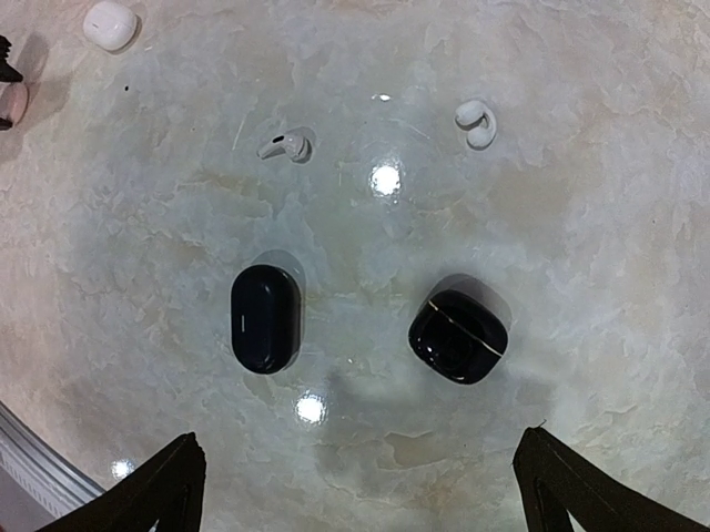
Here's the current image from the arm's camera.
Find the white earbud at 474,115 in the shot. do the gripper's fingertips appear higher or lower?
In the shot, the gripper's fingertips appear lower than the white earbud at 474,115.

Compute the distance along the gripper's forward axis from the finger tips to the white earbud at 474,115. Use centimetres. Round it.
To be level with the white earbud at 474,115, the gripper must still advance 15 cm.

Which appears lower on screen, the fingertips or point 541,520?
Point 541,520 is lower in the picture.

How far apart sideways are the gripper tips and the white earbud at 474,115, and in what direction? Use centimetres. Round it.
Compared with the fingertips, the white earbud at 474,115 sits off to the side by 7 cm to the right.

